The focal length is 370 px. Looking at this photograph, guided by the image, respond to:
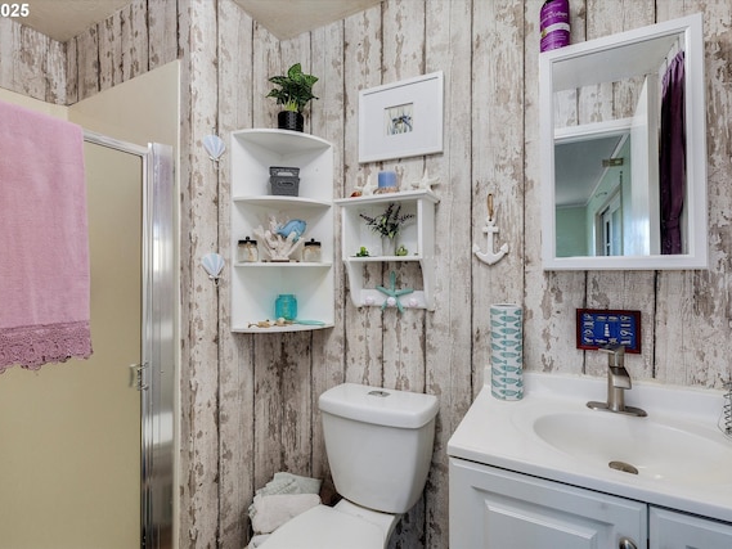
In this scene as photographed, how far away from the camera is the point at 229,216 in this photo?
145 cm

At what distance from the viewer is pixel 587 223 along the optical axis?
104cm

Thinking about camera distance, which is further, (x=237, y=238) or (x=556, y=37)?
(x=237, y=238)

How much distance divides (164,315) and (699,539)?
5.05 ft

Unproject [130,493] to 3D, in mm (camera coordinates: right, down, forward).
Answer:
(-837, 782, 1348)

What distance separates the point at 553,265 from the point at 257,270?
111cm

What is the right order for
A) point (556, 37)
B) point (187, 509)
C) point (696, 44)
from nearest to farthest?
point (696, 44) → point (556, 37) → point (187, 509)

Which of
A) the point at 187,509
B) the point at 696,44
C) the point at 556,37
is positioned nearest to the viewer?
the point at 696,44

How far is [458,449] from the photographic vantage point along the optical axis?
834 millimetres

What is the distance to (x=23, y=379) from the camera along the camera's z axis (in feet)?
4.33

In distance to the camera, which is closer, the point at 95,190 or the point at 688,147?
the point at 688,147

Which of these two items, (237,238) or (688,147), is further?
(237,238)

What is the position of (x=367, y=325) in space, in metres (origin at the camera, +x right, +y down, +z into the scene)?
(0.01, 0.21, 1.51)

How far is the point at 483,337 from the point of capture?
4.21 ft

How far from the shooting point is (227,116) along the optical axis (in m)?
1.44

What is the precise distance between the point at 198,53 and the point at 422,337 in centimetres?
131

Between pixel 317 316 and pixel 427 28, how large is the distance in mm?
1225

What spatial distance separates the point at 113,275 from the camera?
1.31 m

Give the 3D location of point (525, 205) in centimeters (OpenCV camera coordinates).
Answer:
(54, -23, 121)

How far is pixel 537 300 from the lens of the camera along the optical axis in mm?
1198

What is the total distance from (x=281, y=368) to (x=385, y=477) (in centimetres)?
68

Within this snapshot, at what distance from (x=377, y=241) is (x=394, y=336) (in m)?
0.39

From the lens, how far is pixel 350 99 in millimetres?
1554
